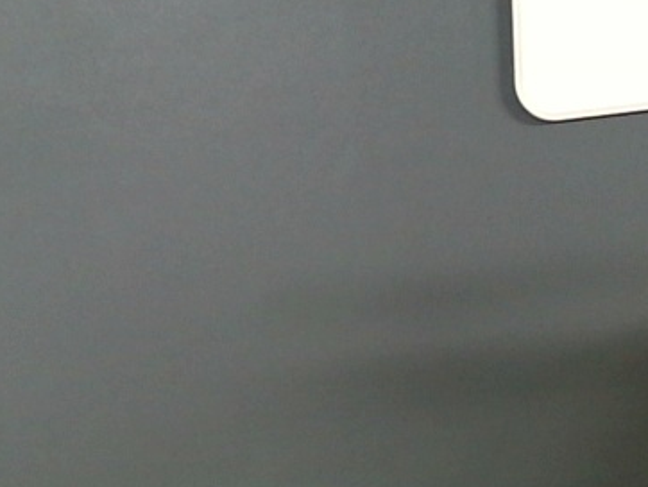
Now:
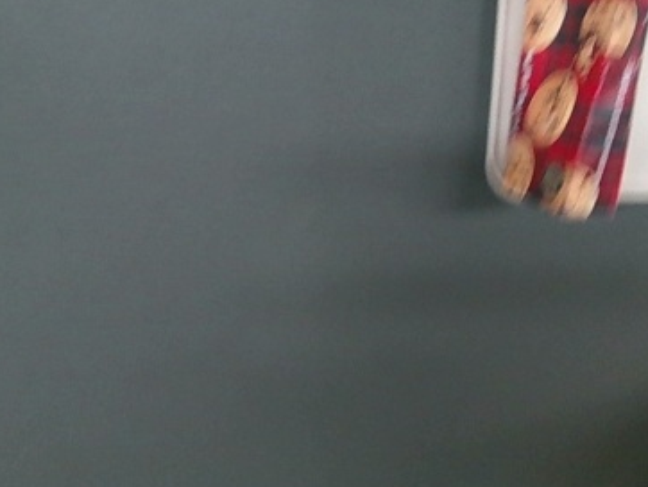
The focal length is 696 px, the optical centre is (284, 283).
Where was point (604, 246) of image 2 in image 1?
[631, 162]
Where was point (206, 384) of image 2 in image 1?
[265, 338]
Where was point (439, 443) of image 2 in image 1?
[497, 380]
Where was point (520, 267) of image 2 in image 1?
[554, 191]
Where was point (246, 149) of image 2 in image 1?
[286, 102]
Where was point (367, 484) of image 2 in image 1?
[430, 430]
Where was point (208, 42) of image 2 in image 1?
[245, 5]
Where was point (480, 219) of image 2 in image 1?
[511, 147]
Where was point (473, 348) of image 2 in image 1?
[519, 277]
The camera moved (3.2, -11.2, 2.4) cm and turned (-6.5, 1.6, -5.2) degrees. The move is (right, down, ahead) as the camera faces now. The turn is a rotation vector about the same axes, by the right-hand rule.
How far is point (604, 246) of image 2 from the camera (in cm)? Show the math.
Same point in image 1: (631, 162)
Lens distortion: small
Without the rotation = (631, 162) rotated by (6.5, -1.6, 5.2) degrees = (628, 113)
Shift in y = 113 − 246 = -133 px
Pixels from centre = 113 − 283 = -170 px
Depth = (focal length × move down − pixels from centre × move ahead) / shift = (696 × (-11.2) − (-170) × 2.4) / (-133) = (-7795.2 − (-408)) / (-133) = -7387.2 / (-133) = 55.5 cm
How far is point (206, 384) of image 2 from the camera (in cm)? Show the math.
Same point in image 1: (265, 338)
Lens distortion: small
Without the rotation = (265, 338) rotated by (6.5, -1.6, 5.2) degrees = (244, 256)
Shift in y = 256 − 384 = -128 px
Pixels from centre = 256 − 283 = -27 px
Depth = (focal length × move down − pixels from centre × move ahead) / shift = (696 × (-11.2) − (-27) × 2.4) / (-128) = (-7795.2 − (-64.8)) / (-128) = -7730.4 / (-128) = 60.4 cm
